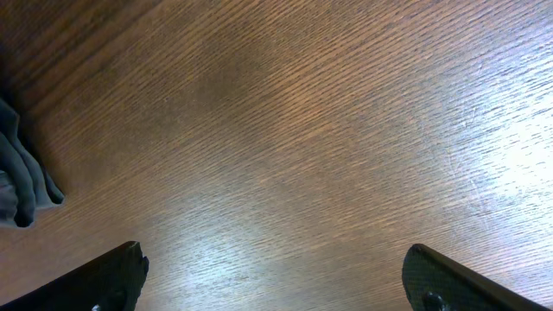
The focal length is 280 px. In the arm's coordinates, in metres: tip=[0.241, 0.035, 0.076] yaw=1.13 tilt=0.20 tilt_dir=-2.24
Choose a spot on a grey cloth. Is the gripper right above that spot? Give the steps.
Grey cloth: pixel (29, 191)
Going straight down, the gripper lands at: (302, 157)
Offset right in the image ~ -0.218 m
Offset up in the image ~ -0.043 m
Image right, in the arm's axes = (cos(yaw), sin(yaw)) = (cos(1.13), sin(1.13)) = (0.427, 0.904)
Image up, in the arm's axes = (-sin(yaw), cos(yaw)) = (-0.904, 0.427)
Move = offset right * image right + offset up * image up = -0.218 * (0.427, 0.904) + (-0.043) * (-0.904, 0.427) = (-0.054, -0.215) m
Goal = tip + move = (0.241, 0.035) + (-0.054, -0.215) = (0.187, -0.180) m
Length of the move = sqrt((-0.054)**2 + (-0.215)**2) = 0.222 m
Lined up (within 0.02 m)? 0.222 >= 0.02, so no
